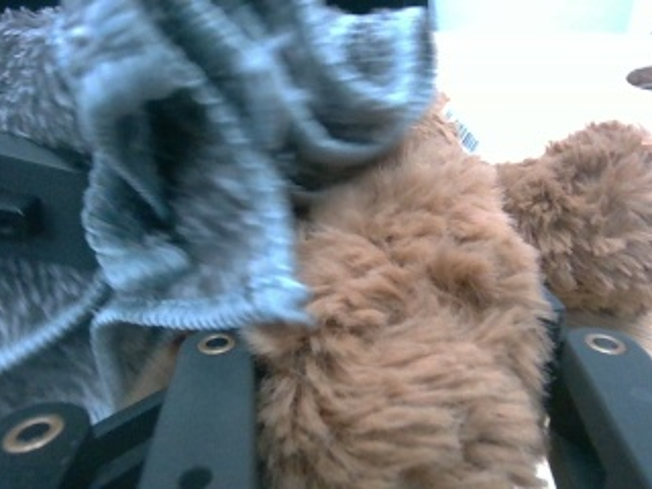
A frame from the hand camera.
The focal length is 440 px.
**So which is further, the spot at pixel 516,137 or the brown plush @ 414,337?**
The spot at pixel 516,137, I'd say.

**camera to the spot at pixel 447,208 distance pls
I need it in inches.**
Its depth is about 3.1 in.

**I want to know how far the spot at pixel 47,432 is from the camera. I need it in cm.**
About 5.9 cm from the camera.

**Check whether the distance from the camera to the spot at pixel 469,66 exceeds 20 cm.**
Yes.

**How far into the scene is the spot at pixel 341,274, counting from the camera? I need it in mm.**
It's 75 mm away.

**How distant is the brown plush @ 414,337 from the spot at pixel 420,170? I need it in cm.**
Approximately 3.1 cm.

